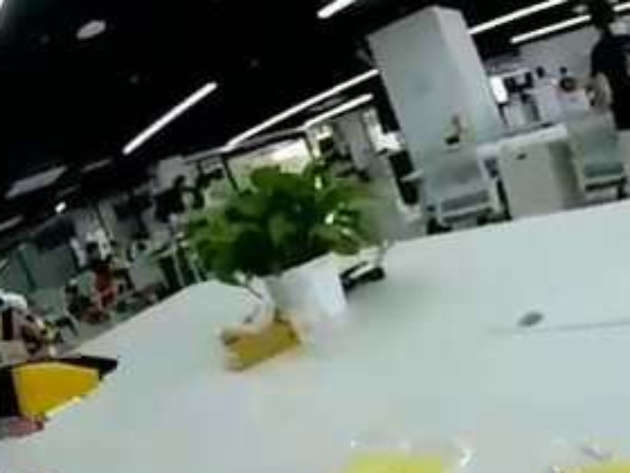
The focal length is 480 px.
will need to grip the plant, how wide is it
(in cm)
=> 19.4
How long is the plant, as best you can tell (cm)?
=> 35.4
